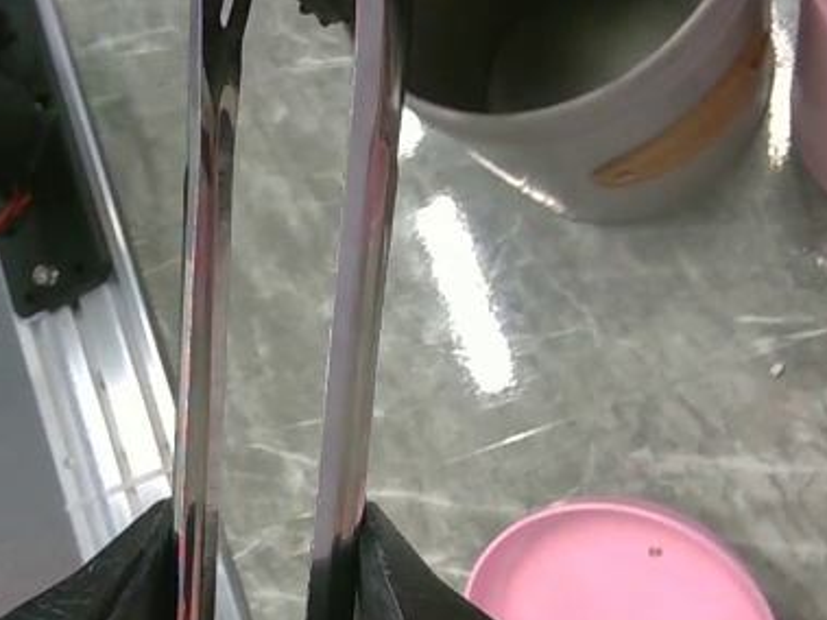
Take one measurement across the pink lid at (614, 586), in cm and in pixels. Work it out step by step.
Real size ≈ 10.1 cm
Edge pixels: (467, 588), (755, 585)
Size in the image = √((755 - 467)² + (588 - 585)²) = 288 px
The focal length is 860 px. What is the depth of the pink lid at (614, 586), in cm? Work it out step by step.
Distance from the camera = focal length × real size / size in the image = 860 × 10.1 / 288 = 30.2 cm
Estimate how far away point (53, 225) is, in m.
0.464
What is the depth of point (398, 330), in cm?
38.2
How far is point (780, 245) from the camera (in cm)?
30.8
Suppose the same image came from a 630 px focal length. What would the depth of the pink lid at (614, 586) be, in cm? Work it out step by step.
Distance from the camera = focal length × real size / size in the image = 630 × 10.1 / 288 = 22.1 cm
